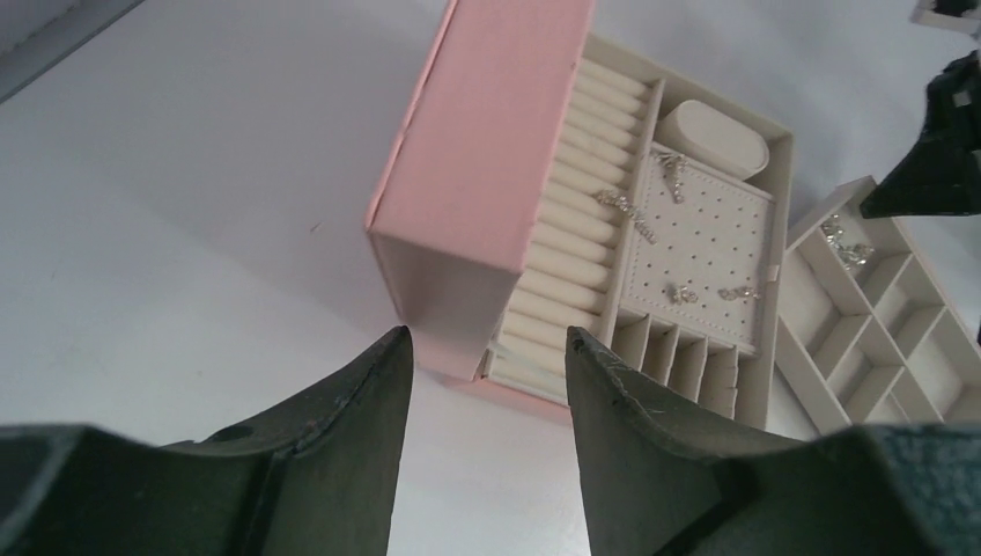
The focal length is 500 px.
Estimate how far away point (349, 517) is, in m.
0.081
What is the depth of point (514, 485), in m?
0.312
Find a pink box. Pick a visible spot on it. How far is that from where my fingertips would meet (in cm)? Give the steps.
Where the fingertips would meet: at (487, 339), depth ≈ 14.9 cm
Pink box: at (455, 203), depth ≈ 8.3 cm
Forward = object depth - fingertip depth = 8.3 - 14.9 = -6.6 cm
Right of the fingertips ≈ -0.5 cm
Down from the fingertips ≈ -3.0 cm
Straight-line distance = sqrt(forward^2 + right^2 + down^2) = sqrt((-6.6)^2 + (-0.5)^2 + (-3.0)^2) = 7.3 cm
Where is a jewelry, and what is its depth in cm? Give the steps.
Pixel: (607, 197)
Edge pixels: (602, 191), (652, 231)
Span in pixels = sqrt((652 - 602)^2 + (231 - 191)^2) = 64 px
Actual span ≈ 3.9 cm
Depth = focal length * actual span / span in pixels = 500 * 3.9 / 64 = 30.5 cm
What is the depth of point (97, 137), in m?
0.290
